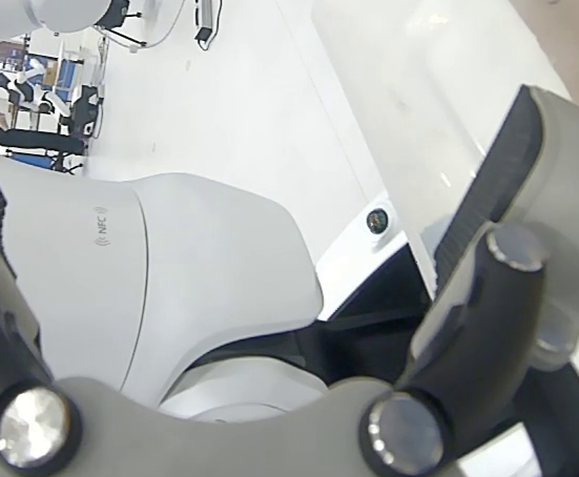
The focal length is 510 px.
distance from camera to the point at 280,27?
Looks like 69.1 inches.
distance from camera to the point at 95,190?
Looks like 18.4 inches.
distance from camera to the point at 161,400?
Looks like 18.0 inches.
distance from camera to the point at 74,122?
Looks like 128.5 inches.
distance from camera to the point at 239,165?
Looks like 77.9 inches.
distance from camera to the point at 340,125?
Looks like 58.3 inches.
